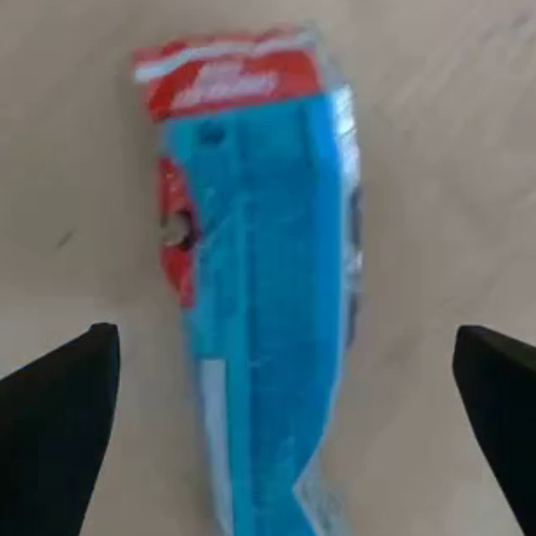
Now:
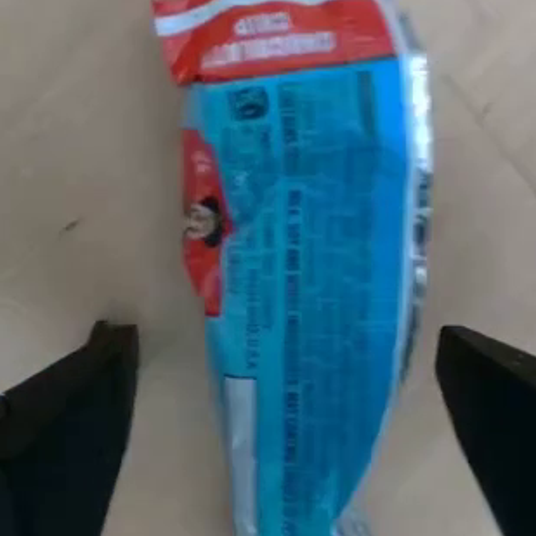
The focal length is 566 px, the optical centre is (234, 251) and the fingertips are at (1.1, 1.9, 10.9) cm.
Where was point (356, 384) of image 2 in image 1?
[308, 358]
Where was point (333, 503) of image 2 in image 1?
[294, 463]
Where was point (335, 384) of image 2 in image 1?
[291, 358]
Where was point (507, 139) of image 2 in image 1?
[428, 156]
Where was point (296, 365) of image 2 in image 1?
[257, 344]
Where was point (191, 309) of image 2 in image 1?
[169, 303]
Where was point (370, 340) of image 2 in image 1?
[317, 322]
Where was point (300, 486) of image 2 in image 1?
[264, 448]
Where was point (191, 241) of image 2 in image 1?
[167, 248]
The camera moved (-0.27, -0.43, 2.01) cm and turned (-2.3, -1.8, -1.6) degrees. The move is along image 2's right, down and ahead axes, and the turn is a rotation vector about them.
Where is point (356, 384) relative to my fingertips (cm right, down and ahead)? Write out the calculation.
Same point in image 1: (308, 358)
Lens distortion: small
Corrected for the turn = (308, 358) rotated by (2.3, 1.8, 1.6) degrees = (323, 337)
Shift in y = 337 - 384 = -47 px
Pixels from centre = 337 - 251 = 86 px
Depth = (focal length * move down - pixels from centre * move ahead) / shift = (566 * (-0.43) - 86 * 2.01) / (-47) = (-243.38 - 172.86) / (-47) = -416.24 / (-47) = 8.9 cm
Right of the camera = (x - centre x) * depth / focal length = (356 - 234) * 8.9 / 566 = 1.9 cm
Down from the camera = (y - centre y) * depth / focal length = (384 - 251) * 8.9 / 566 = 2.1 cm
From the fingertips = (right, down, depth) - fingertips = (1.9, 2.1, 8.9) - (1.1, 1.9, 10.9) = (0.8, 0.2, -2.0) cm
Is that point where the fingertips would close? yes
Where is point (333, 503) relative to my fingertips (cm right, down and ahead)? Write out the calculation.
Same point in image 1: (294, 463)
Lens distortion: small
Corrected for the turn = (294, 463) rotated by (2.3, 1.8, 1.6) degrees = (305, 440)
Shift in y = 440 - 503 = -63 px
Pixels from centre = 440 - 251 = 189 px
Depth = (focal length * move down - pixels from centre * move ahead) / shift = (566 * (-0.43) - 189 * 2.01) / (-63) = (-243.38 - 379.89) / (-63) = -623.27 / (-63) = 9.9 cm
Right of the camera = (x - centre x) * depth / focal length = (333 - 234) * 9.9 / 566 = 1.7 cm
Down from the camera = (y - centre y) * depth / focal length = (503 - 251) * 9.9 / 566 = 4.4 cm
From the fingertips = (right, down, depth) - fingertips = (1.7, 4.4, 9.9) - (1.1, 1.9, 10.9) = (0.6, 2.5, -1.0) cm
Is that point where the fingertips would close? no
